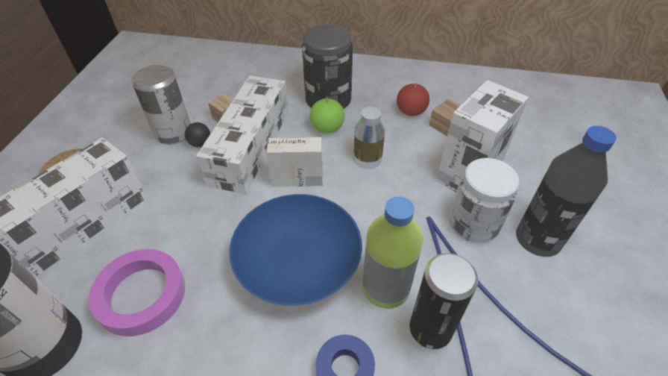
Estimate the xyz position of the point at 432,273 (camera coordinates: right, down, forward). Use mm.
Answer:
(98, 85, 435)

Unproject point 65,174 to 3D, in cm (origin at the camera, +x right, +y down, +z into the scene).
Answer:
(-36.1, -1.9, 58.6)

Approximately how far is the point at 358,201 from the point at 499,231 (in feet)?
0.685

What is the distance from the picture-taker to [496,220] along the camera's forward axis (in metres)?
0.575

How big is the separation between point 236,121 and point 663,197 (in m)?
0.677

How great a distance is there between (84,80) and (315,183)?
56.2 centimetres

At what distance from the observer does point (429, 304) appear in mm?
449

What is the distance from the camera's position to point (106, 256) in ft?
1.996

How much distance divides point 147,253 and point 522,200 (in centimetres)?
55.1

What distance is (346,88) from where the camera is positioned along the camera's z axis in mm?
782

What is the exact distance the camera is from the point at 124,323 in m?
0.518

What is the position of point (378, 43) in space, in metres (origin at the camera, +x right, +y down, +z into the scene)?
(0.094, -0.305, 0.919)

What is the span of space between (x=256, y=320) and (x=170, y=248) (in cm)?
17.2

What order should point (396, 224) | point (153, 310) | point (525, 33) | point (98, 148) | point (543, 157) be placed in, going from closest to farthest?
point (396, 224), point (153, 310), point (98, 148), point (543, 157), point (525, 33)

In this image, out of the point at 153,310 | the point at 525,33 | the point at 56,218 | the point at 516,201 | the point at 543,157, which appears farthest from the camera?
the point at 525,33

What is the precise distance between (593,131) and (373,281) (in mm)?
297

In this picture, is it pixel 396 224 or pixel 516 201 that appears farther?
pixel 516 201

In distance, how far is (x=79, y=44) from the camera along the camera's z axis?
4.713 ft

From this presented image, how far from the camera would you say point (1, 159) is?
737mm

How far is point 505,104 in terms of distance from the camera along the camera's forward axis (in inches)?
23.73

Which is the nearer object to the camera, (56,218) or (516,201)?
(56,218)

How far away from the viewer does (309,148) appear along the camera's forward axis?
2.093 ft

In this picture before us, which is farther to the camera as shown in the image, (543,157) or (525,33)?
(525,33)
